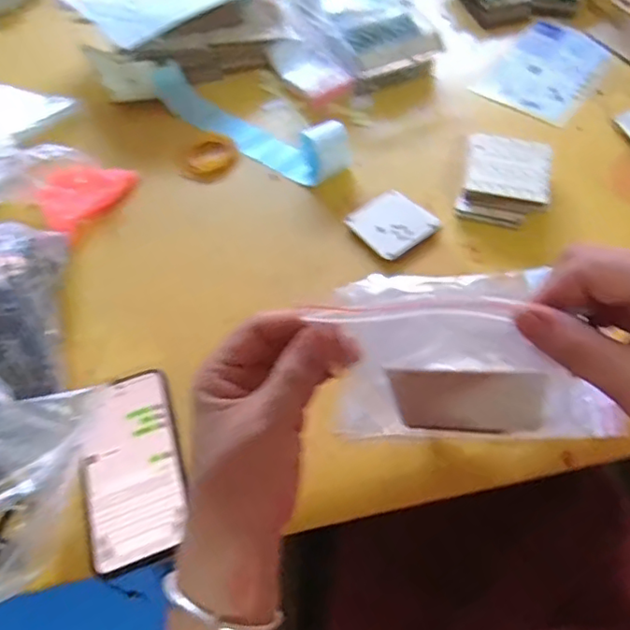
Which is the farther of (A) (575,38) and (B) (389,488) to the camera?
(A) (575,38)

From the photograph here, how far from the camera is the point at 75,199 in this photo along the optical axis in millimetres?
687

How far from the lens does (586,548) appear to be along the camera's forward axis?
0.550m

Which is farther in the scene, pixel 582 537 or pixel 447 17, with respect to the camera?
pixel 447 17

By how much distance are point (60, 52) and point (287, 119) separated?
14.14 inches

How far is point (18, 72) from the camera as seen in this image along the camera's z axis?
2.882ft

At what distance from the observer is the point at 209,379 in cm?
35.7

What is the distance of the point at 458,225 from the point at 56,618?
2.095ft

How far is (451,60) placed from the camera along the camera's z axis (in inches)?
33.62

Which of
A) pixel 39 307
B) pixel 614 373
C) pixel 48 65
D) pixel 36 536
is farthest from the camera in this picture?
pixel 48 65

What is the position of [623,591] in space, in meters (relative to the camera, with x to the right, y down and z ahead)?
(0.291, 0.260, 0.533)

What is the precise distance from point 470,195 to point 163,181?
0.349 m

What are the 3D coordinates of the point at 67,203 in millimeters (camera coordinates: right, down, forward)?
(-258, -121, 683)

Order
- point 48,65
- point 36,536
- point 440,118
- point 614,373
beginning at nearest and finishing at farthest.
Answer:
point 614,373 → point 36,536 → point 440,118 → point 48,65

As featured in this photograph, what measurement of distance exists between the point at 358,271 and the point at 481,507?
0.268 metres

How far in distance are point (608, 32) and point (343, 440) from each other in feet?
2.387

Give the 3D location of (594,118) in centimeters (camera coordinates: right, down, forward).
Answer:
(34.8, -24.6, 69.1)

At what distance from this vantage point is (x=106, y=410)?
21.88 inches

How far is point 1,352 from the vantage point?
0.544 meters

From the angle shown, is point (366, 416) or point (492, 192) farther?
point (492, 192)

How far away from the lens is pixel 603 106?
69.5 cm

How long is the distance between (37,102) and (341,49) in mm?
391

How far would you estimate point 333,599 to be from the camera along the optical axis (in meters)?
0.580
